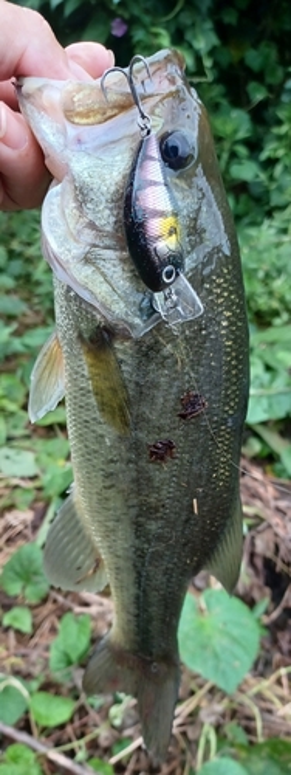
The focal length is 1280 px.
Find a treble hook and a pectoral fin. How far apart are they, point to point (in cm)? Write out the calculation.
Treble hook: at (132, 86), depth ≈ 35.7 cm
Pectoral fin: at (107, 382), depth ≈ 38.4 cm
Difference in the image plane ≈ 8.3 cm
Depth difference = 38.4 - 35.7 = 2.7 cm
Distance = √(difference in the image plane² + depth difference²) = √(8.3² + 2.7²) = 8.7 cm
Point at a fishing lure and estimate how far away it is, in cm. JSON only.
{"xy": [157, 214], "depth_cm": 35.9}
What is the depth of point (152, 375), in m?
0.382
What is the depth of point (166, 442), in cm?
39.7
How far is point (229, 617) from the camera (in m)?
0.542
